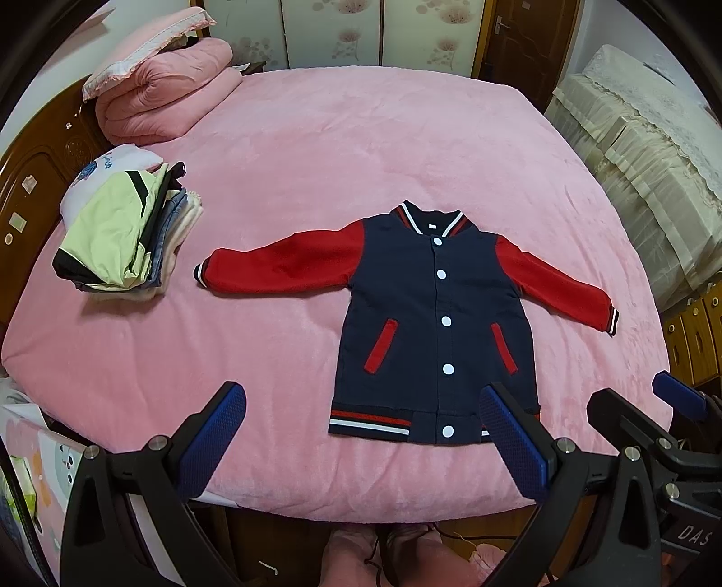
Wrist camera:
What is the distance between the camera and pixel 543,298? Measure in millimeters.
435 mm.

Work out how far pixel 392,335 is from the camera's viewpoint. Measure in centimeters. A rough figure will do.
41 cm.

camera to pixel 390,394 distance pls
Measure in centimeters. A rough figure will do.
37 cm.

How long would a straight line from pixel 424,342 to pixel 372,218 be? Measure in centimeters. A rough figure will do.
25 cm.

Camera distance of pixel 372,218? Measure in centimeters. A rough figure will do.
51 cm.

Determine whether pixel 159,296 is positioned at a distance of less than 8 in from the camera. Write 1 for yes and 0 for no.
0

